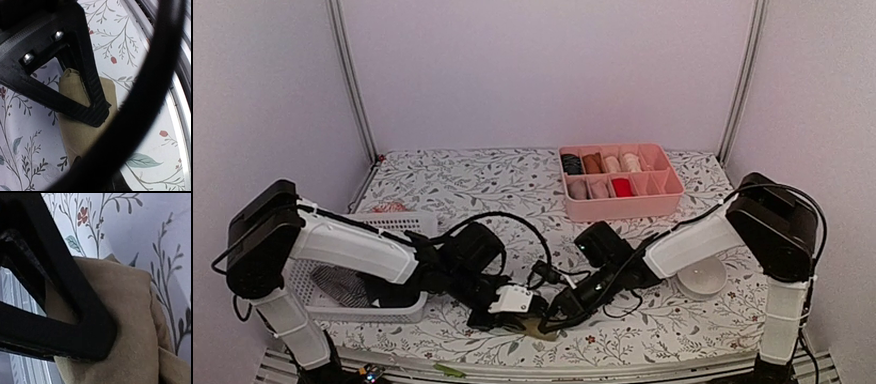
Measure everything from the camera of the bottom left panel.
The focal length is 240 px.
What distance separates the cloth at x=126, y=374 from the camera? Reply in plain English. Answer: The range from the camera to the cloth at x=126, y=374 is 7.5 cm.
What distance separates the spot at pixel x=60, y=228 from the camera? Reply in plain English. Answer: The range from the camera to the spot at pixel x=60, y=228 is 20.7 cm.
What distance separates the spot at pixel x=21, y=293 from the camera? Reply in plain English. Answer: The range from the camera to the spot at pixel x=21, y=293 is 29.3 cm.
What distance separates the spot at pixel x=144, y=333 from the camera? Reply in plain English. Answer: The range from the camera to the spot at pixel x=144, y=333 is 8.5 cm.
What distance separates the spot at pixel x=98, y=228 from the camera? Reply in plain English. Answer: The range from the camera to the spot at pixel x=98, y=228 is 15.5 cm.
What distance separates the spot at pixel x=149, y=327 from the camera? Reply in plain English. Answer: The range from the camera to the spot at pixel x=149, y=327 is 8.7 cm.
